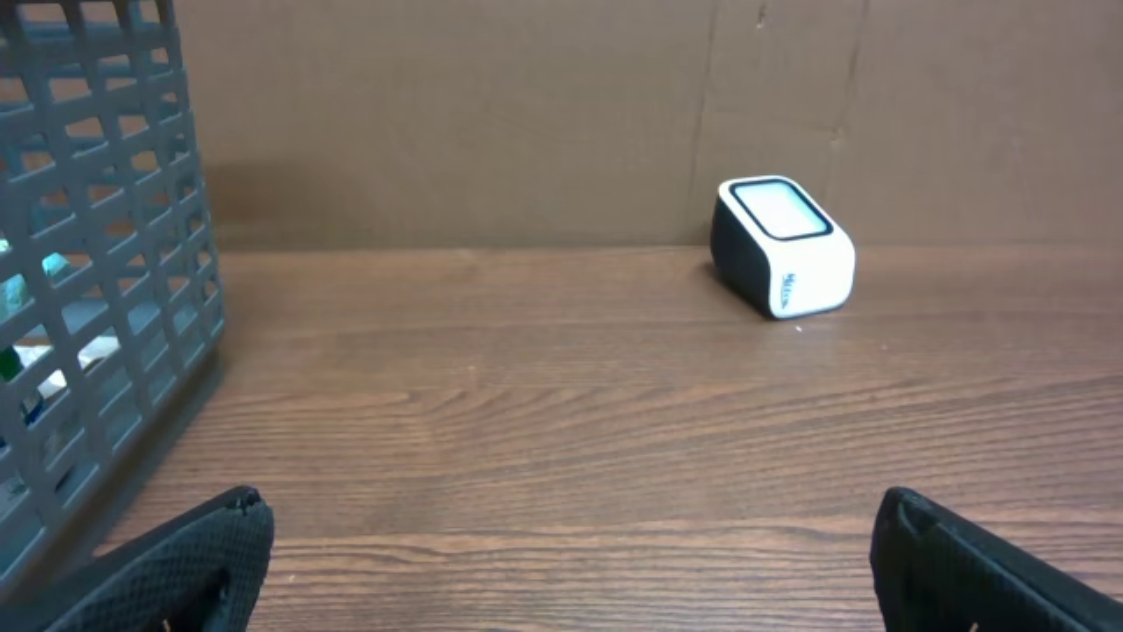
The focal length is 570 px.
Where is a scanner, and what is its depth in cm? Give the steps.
Pixel: (783, 246)
Edge pixels: (711, 247), (853, 247)
Span in the image = 853 - 711 = 142 px
True span ≈ 12.2 cm
Distance = focal length · true span / span in the image = 570 · 12.2 / 142 = 49.0 cm
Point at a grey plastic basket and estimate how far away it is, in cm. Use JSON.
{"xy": [106, 301], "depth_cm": 27.3}
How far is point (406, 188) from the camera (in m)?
0.604
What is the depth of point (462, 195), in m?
0.609
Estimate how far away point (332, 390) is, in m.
0.402
